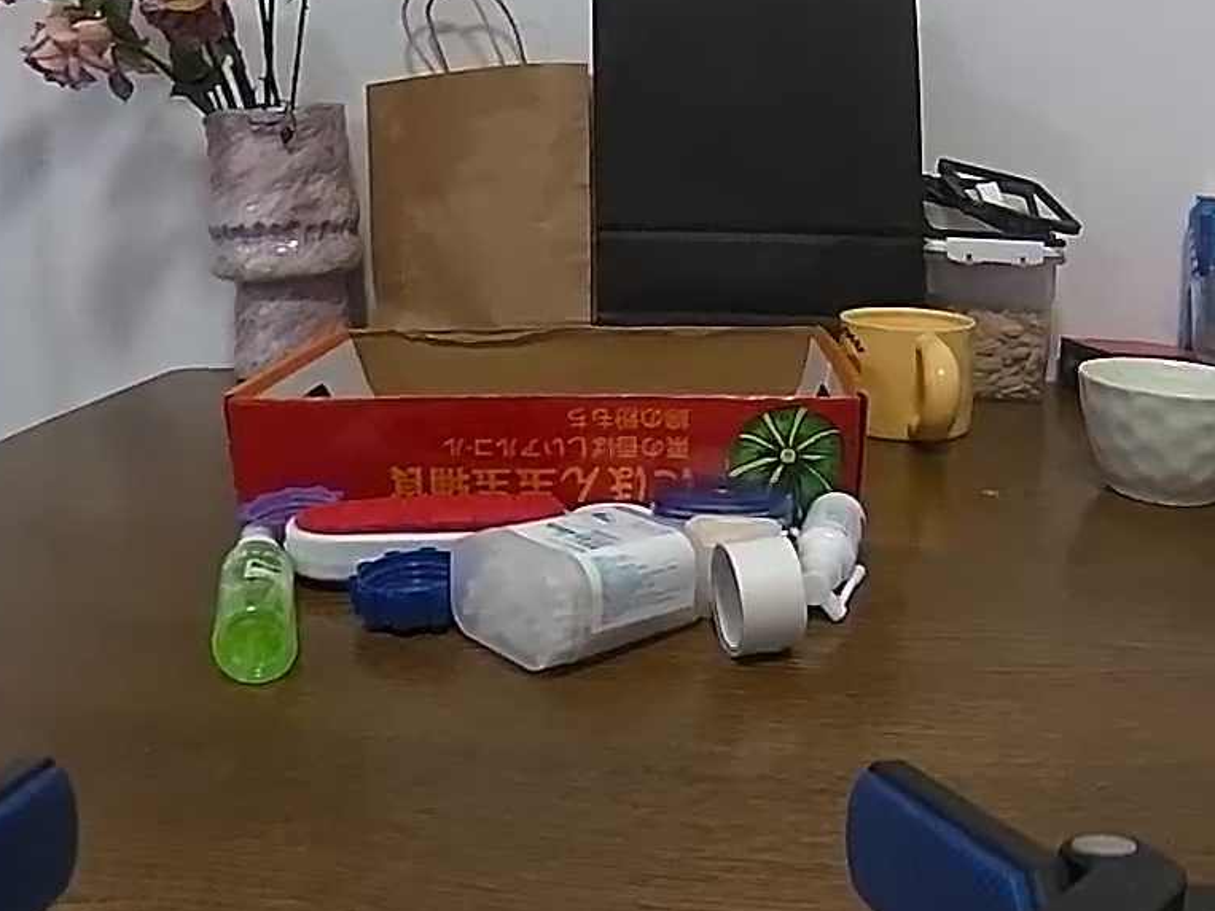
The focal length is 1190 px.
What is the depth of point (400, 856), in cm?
33.4
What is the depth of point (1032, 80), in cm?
86.9
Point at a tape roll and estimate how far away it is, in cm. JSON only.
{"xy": [760, 594], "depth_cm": 43.0}
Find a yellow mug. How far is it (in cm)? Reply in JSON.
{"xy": [919, 357], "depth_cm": 71.9}
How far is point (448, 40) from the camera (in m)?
1.002
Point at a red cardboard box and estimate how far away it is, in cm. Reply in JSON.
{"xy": [583, 414], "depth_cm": 58.9}
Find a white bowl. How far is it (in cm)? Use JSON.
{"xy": [1166, 429], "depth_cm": 56.9}
